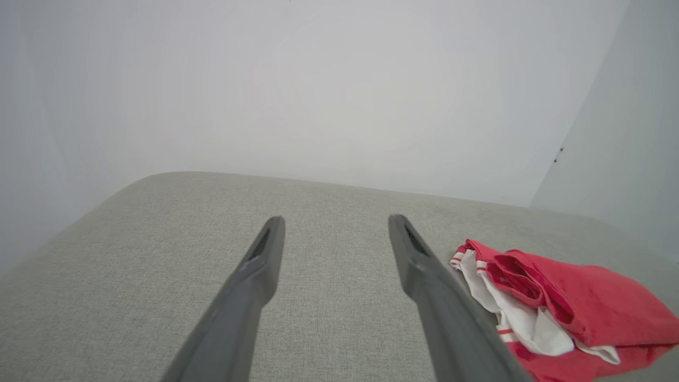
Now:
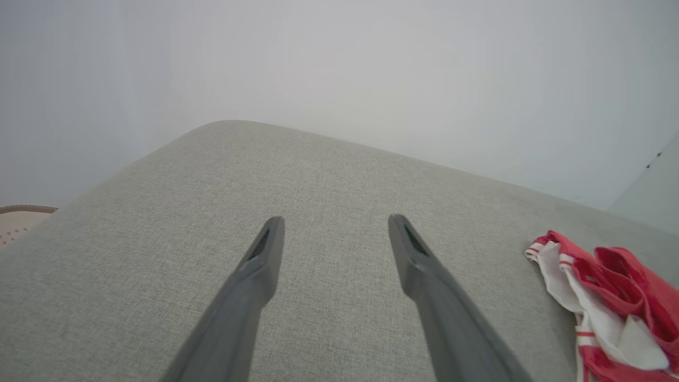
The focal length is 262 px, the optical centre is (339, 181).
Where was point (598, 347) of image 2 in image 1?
[518, 342]
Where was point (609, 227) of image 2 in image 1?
[525, 223]
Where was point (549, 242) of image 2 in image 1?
[467, 250]
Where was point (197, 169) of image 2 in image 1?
[120, 234]
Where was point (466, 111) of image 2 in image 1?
[392, 136]
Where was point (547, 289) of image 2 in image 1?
[472, 294]
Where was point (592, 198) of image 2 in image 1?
[515, 196]
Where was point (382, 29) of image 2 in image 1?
[304, 72]
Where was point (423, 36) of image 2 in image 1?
[342, 75]
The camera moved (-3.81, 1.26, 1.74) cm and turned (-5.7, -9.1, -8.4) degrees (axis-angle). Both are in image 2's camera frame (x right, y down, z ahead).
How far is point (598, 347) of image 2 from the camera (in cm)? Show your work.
Match in image 1: (518, 342)
Lens distortion: too large to triangulate
Depth by eye ≈ 20.0 cm
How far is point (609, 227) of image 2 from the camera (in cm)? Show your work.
Match in image 1: (525, 223)
Lens distortion: too large to triangulate
Depth by eye ≈ 41.3 cm
